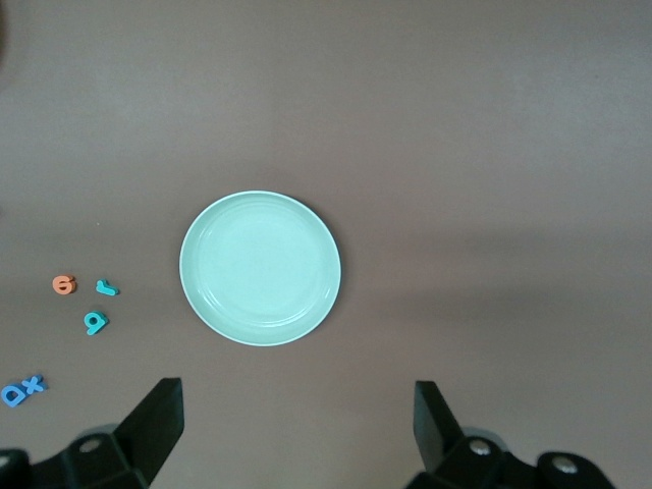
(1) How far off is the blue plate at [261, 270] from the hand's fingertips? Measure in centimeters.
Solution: 35.0
